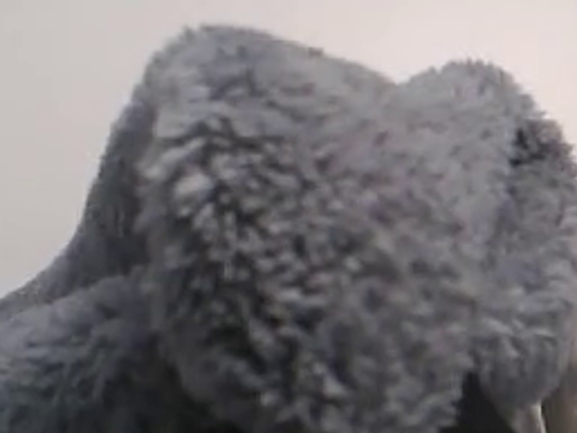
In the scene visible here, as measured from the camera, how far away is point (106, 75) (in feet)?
1.637

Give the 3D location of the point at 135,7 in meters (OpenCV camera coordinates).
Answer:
(-0.071, -0.097, 0.518)

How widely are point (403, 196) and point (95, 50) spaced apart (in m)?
0.417

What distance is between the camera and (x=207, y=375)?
0.100 m

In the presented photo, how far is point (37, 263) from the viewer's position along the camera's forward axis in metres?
0.451

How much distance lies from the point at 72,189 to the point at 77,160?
0.048 feet

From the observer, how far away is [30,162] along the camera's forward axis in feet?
1.559

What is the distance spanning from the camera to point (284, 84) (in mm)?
107

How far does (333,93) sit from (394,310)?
2.3 cm

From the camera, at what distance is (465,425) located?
0.099 metres

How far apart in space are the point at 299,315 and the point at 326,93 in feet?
0.077

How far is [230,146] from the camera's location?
4.02 inches

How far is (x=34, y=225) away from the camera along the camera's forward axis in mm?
460

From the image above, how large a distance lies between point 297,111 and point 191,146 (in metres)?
0.012

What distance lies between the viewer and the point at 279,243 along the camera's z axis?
100mm

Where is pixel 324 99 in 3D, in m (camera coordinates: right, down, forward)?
(0.004, -0.012, 0.109)

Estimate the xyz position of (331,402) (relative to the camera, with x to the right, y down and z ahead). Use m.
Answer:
(0.004, 0.017, 0.099)
